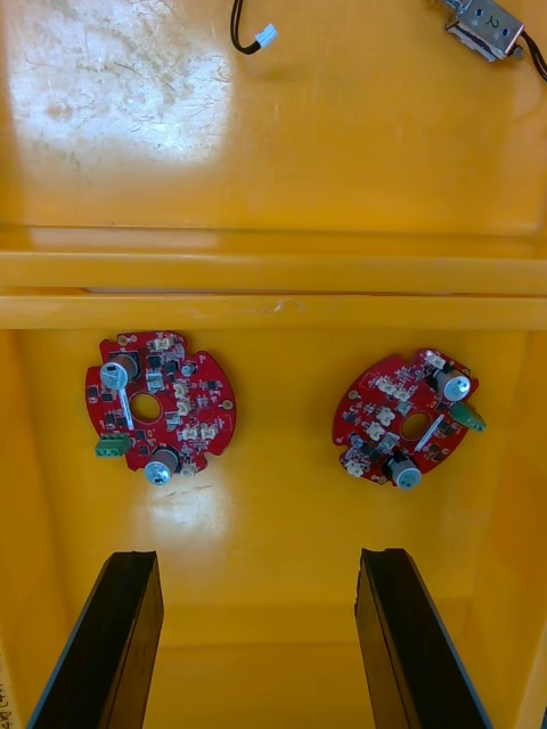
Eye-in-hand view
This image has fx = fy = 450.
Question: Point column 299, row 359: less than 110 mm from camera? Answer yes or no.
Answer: no

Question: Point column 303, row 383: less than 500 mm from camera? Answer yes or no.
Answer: yes

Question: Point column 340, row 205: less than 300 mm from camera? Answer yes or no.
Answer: yes

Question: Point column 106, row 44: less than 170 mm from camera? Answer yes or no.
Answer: no

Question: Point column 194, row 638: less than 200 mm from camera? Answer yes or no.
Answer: no

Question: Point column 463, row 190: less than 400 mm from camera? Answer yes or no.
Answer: yes

